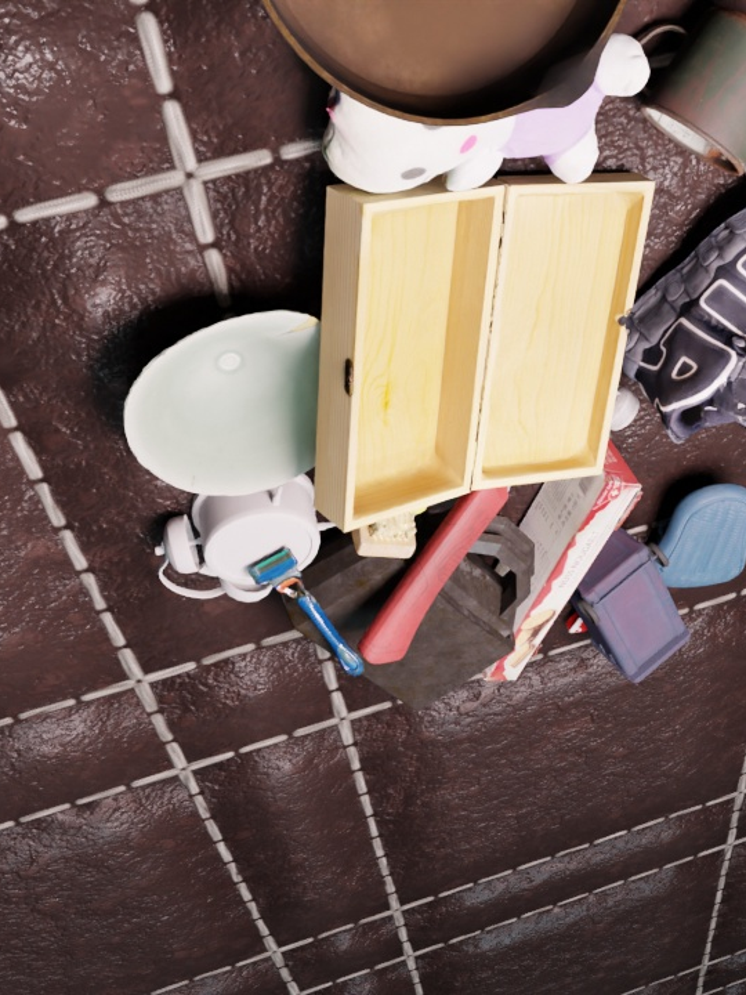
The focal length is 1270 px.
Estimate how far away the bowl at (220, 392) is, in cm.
94.0
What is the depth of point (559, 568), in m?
1.193
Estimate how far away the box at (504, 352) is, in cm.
94.3
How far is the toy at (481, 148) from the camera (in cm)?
81.0
